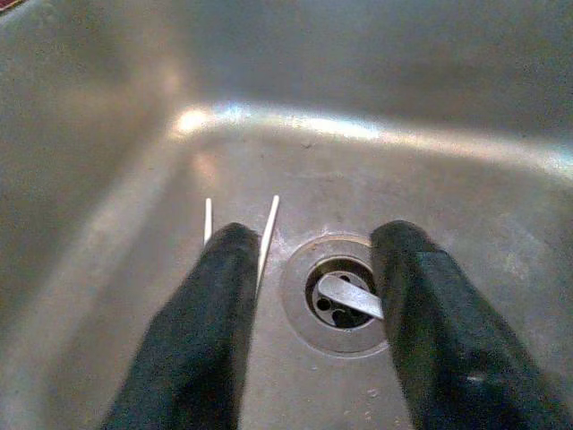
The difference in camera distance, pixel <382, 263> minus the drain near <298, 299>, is -15.0cm.
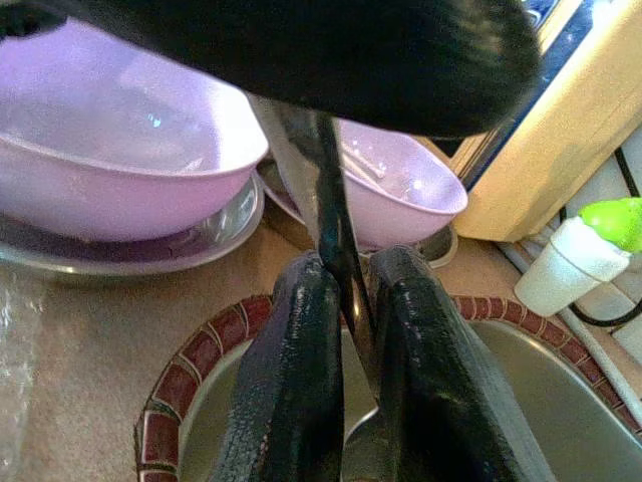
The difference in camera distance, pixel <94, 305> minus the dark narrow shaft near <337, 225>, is 8.6cm.
